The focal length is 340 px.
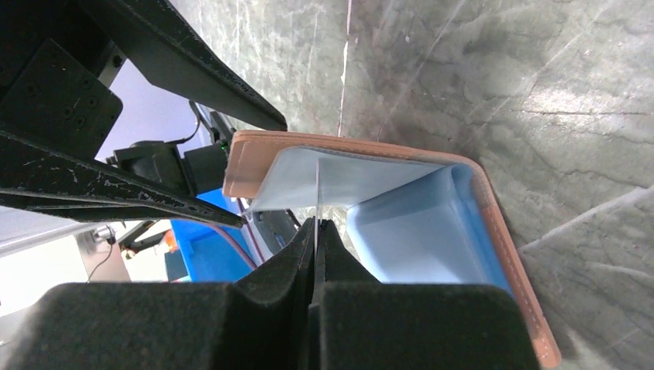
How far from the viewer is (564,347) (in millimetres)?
114

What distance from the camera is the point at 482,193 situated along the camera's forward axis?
120 millimetres

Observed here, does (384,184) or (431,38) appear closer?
(431,38)

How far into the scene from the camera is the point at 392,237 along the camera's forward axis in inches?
6.24

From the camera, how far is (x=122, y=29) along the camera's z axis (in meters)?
0.123

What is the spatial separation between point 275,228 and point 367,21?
0.967ft

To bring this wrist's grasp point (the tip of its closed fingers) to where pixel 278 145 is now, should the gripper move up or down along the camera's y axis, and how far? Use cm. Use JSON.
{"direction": "up", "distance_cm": 3.2}

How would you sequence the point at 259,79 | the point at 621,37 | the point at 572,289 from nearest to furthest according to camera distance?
the point at 621,37 → the point at 572,289 → the point at 259,79

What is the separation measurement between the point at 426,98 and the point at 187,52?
96mm

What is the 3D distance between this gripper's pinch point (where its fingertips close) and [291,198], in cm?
2.0

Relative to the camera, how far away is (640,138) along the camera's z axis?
0.262ft

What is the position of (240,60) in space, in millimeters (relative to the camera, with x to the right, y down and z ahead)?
(-95, -126, 342)

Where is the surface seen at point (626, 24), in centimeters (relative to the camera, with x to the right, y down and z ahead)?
(6.7, -3.7, 7.6)

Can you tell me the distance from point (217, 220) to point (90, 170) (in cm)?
4.8

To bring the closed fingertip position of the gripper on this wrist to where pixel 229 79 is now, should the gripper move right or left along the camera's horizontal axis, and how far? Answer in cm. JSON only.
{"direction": "left", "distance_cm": 3.7}

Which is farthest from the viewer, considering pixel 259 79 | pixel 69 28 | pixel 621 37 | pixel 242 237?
pixel 242 237

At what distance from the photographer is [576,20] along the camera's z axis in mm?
84

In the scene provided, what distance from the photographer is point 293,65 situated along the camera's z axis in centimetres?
23.6

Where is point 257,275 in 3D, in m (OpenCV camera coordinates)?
(-0.019, 0.023, 0.084)

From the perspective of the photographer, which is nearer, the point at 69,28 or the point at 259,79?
the point at 69,28

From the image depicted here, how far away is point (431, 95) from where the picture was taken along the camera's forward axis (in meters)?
0.133

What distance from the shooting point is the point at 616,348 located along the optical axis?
0.326 feet

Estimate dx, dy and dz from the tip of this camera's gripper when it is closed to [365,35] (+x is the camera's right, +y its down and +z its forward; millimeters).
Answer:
(21, -88, 8)

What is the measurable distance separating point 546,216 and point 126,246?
5.036 feet

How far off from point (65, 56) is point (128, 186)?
60 millimetres

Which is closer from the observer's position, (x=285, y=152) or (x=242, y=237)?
(x=285, y=152)
